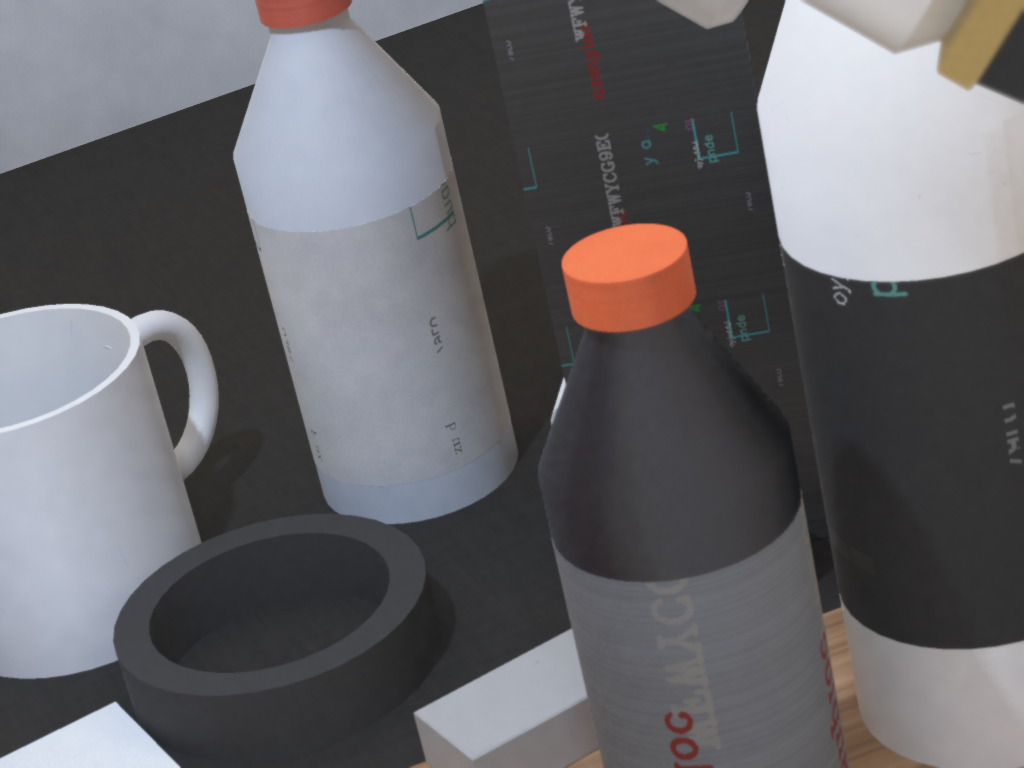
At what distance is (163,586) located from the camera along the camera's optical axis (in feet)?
2.854

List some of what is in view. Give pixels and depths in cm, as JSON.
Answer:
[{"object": "bottle", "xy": [681, 530], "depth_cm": 65.2}]

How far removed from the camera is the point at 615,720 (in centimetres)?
69.1

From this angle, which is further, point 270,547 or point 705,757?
point 270,547

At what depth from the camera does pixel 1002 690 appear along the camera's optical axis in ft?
2.400

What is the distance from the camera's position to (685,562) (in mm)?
656

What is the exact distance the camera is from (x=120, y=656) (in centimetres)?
83.8

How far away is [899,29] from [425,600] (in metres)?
0.455

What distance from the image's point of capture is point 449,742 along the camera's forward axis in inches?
30.51

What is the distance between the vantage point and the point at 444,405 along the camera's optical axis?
906 mm

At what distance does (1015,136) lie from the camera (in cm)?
66.4

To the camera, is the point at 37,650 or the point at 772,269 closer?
the point at 772,269

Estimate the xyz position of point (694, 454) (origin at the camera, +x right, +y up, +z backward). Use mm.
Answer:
(43, -17, -650)

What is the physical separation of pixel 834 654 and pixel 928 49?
219 millimetres

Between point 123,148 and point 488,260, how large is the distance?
0.839 ft

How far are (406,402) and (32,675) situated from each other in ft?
0.487

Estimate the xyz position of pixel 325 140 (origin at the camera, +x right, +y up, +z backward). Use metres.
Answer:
(-0.058, 0.076, -0.863)

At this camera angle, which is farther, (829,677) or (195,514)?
(195,514)
